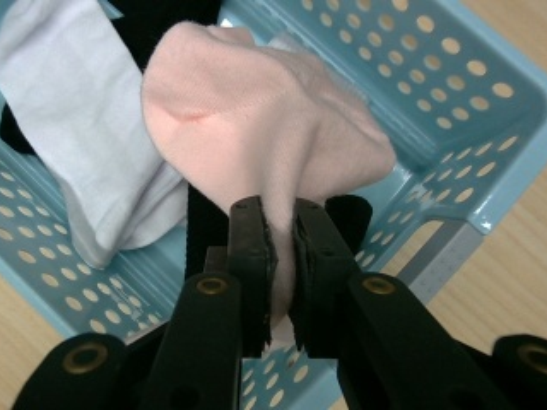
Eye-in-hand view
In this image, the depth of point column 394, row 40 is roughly 19.5 cm.
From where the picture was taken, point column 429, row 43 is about 18.1 cm away.
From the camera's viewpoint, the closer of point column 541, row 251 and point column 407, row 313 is point column 407, row 313.
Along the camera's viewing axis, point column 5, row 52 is 21.9 cm out.
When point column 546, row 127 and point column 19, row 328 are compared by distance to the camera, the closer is point column 546, row 127.
